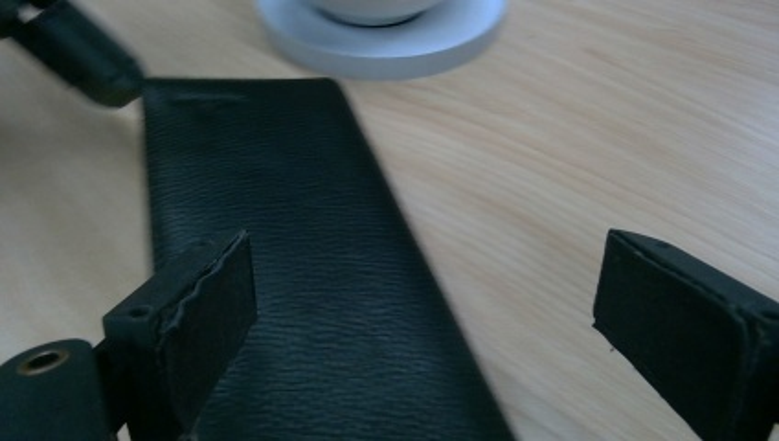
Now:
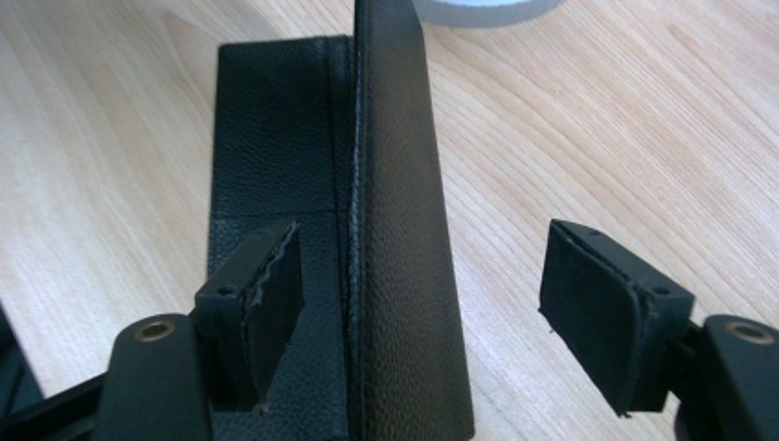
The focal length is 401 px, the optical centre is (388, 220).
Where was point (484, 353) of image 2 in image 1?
[530, 382]
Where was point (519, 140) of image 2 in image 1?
[490, 160]
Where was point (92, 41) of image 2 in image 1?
[27, 152]
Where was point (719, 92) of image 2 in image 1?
[651, 89]
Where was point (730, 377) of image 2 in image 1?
on the gripper
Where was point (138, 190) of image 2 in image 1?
[84, 289]
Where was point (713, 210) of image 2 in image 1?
[697, 183]
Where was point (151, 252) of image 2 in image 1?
hidden
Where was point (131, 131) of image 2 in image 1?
[73, 229]
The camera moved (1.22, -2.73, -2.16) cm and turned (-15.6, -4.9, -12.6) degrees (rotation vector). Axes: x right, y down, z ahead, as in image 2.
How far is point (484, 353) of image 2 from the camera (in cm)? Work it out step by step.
Same point in image 1: (530, 382)
Lens distortion: small
With the camera's turn undone = (530, 382) rotated by (15.6, 4.9, 12.6) degrees = (531, 297)
Disparity in y = 297 - 353 = -56 px
Pixels from centre = 297 - 220 = 77 px
Depth = (focal length * move down - pixels from centre * move ahead) / disparity = (401 * (-2.73) - 77 * (-2.16)) / (-56) = (-1094.73 - (-166.32)) / (-56) = -928.41 / (-56) = 16.6 cm
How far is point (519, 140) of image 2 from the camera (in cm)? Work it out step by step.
Same point in image 1: (490, 160)
Lens distortion: small
With the camera's turn undone = (490, 160) rotated by (15.6, 4.9, 12.6) degrees = (561, 69)
Disparity in y = 69 - 140 = -71 px
Pixels from centre = 69 - 220 = -151 px
Depth = (focal length * move down - pixels from centre * move ahead) / disparity = (401 * (-2.73) - (-151) * (-2.16)) / (-71) = (-1094.73 - 326.16) / (-71) = -1420.89 / (-71) = 20.0 cm
